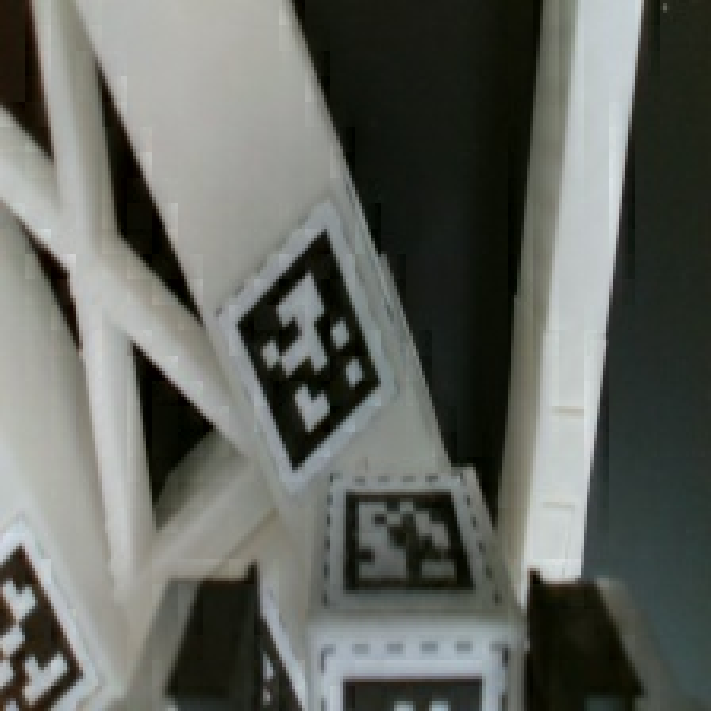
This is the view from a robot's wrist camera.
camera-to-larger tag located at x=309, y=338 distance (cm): 9.7
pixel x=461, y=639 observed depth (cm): 7.1
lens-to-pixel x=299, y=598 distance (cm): 10.6
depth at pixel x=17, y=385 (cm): 10.4
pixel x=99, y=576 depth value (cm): 11.0
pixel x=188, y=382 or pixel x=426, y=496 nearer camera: pixel x=426, y=496
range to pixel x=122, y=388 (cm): 11.2
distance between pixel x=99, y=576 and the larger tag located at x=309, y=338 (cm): 5.7
